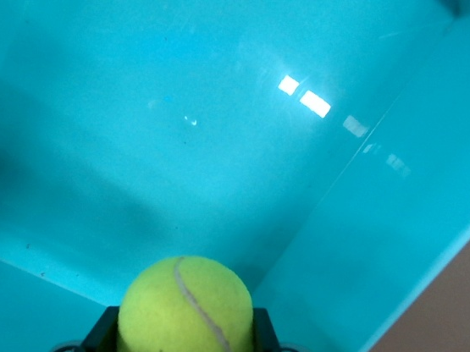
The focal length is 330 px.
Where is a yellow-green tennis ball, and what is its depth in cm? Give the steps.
Position in the image: (186, 316)
Edge pixels: (118, 331), (251, 331)
Apparent size = 251 − 118 = 133 px
True size ≈ 5.5 cm
Distance from the camera = focal length × true size ÷ apparent size = 330 × 5.5 ÷ 133 = 13.6 cm
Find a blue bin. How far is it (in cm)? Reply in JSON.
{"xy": [290, 141], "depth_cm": 21.9}
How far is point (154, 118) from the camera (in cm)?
20.6
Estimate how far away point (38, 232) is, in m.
0.23
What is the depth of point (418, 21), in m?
0.20
